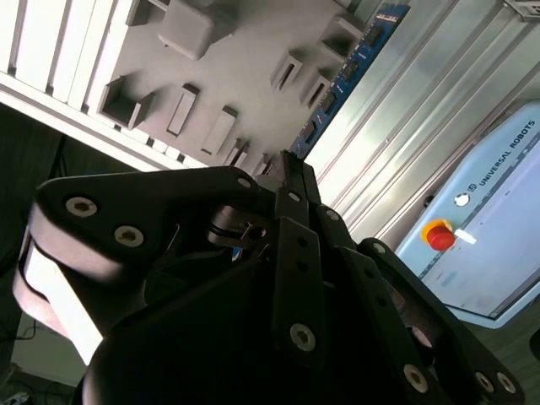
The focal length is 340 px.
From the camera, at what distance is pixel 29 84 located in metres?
0.366

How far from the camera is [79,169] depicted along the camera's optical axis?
4.364 feet

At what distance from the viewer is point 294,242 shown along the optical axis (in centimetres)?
9.4

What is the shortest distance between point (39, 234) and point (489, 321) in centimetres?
60.1

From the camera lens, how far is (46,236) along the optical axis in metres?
0.070

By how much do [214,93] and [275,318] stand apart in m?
0.327

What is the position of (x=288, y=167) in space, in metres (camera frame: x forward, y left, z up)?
(0.150, -0.009, 0.014)

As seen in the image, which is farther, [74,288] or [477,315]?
[477,315]

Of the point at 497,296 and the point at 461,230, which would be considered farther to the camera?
the point at 497,296

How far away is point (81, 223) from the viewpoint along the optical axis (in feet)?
0.227

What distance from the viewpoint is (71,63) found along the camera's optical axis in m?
0.353

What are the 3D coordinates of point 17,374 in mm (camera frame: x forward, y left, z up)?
(1893, 1440, -998)

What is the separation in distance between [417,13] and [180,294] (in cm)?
36.0

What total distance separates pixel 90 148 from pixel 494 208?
4.341 feet

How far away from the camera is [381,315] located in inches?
3.15

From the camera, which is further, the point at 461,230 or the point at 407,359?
the point at 461,230

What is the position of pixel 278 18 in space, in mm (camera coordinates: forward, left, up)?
(322, -10, 175)

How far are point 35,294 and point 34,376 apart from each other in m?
2.439

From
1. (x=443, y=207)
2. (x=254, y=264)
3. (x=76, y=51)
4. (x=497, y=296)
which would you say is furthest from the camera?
(x=497, y=296)

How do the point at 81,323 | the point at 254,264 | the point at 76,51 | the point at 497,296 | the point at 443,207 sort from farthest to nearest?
the point at 497,296 → the point at 443,207 → the point at 76,51 → the point at 254,264 → the point at 81,323

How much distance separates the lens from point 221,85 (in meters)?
0.354

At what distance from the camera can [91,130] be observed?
15.59 inches
